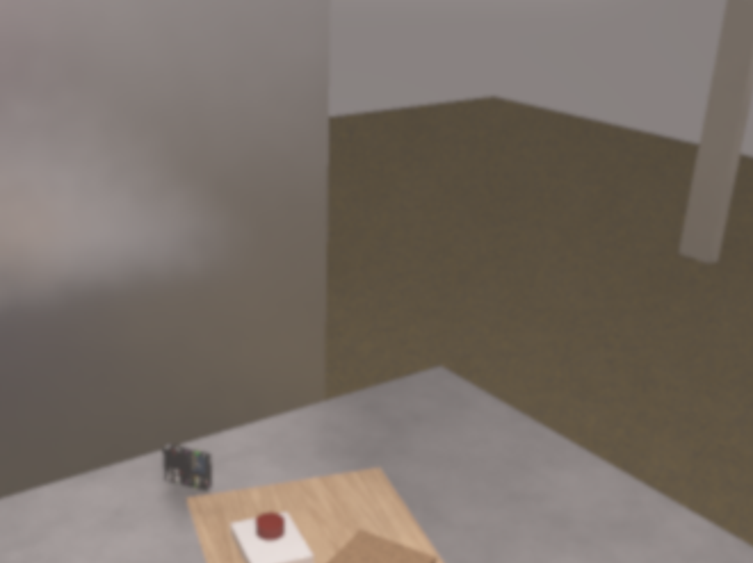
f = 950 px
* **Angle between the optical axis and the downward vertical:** 69°
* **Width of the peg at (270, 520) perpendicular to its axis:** 3 centimeters
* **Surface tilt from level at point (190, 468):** 89°
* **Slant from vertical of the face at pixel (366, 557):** 90°
